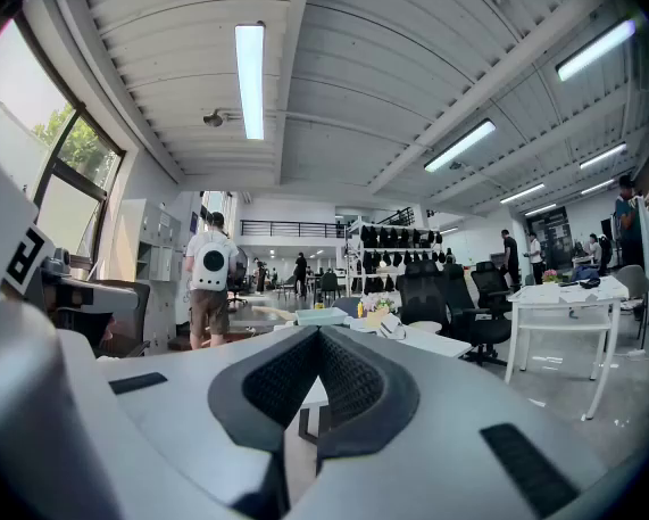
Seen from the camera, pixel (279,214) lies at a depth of 5.17 metres.
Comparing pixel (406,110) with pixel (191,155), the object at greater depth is pixel (191,155).
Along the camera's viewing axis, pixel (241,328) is 2.55 metres out.
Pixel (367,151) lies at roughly 2.38 metres from the camera.
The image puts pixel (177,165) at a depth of 2.21 metres.
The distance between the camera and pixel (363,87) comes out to 1.26 metres.
